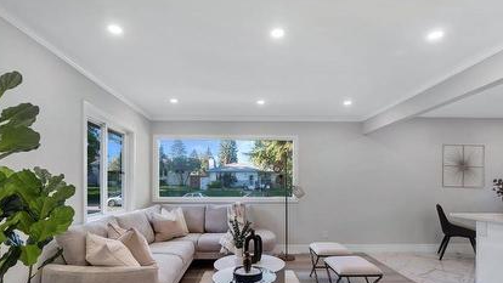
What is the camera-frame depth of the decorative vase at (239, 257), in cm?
370.3
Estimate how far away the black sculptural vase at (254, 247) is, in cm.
340.2
